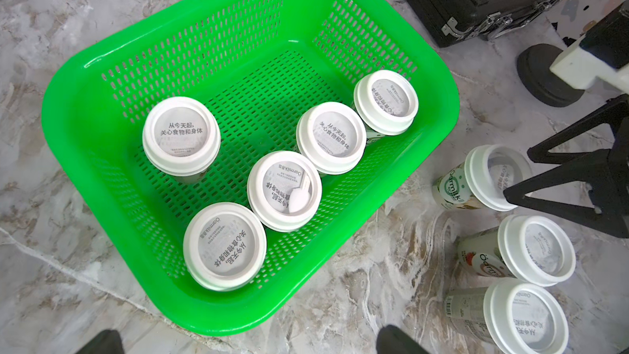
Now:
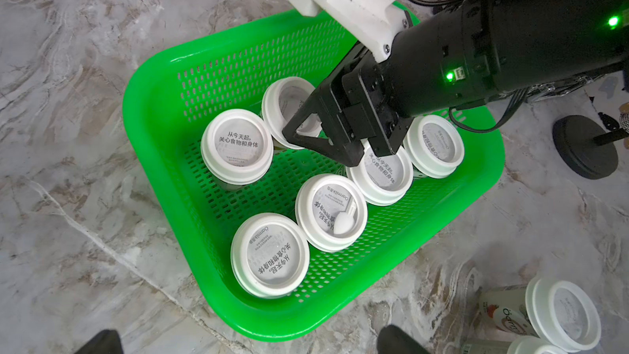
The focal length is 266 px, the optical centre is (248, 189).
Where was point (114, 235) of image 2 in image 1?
[71, 254]
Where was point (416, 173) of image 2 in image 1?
[371, 134]
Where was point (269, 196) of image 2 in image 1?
[228, 184]
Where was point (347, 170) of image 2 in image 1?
[298, 143]
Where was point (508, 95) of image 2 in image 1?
moved
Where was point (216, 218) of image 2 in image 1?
[175, 217]
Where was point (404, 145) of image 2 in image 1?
[355, 106]
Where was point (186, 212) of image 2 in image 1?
[125, 219]
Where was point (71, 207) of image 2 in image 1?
[21, 233]
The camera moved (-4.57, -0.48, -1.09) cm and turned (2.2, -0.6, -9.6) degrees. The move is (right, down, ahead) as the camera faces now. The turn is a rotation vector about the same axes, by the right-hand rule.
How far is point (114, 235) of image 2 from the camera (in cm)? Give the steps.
In image 1: (71, 254)
Lens distortion: small
Without the rotation = (71, 254) rotated by (-2.2, 0.6, 9.6) degrees = (64, 234)
Disparity in x = 64 - 114 = -50 px
Pixels from centre = 64 - 248 = -184 px
Depth = (focal length * move right - pixels from centre * move ahead) / disparity = (266 * (-4.57) - (-184) * (-1.09)) / (-50) = (-1215.62 - 200.56) / (-50) = -1416.18 / (-50) = 28.3 cm
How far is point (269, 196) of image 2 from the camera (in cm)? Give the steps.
In image 1: (228, 184)
Lens distortion: small
Without the rotation = (228, 184) rotated by (-2.2, 0.6, 9.6) degrees = (231, 191)
Disparity in x = 231 - 269 = -38 px
Pixels from centre = 231 - 248 = -17 px
Depth = (focal length * move right - pixels from centre * move ahead) / disparity = (266 * (-4.57) - (-17) * (-1.09)) / (-38) = (-1215.62 - 18.53) / (-38) = -1234.15 / (-38) = 32.5 cm
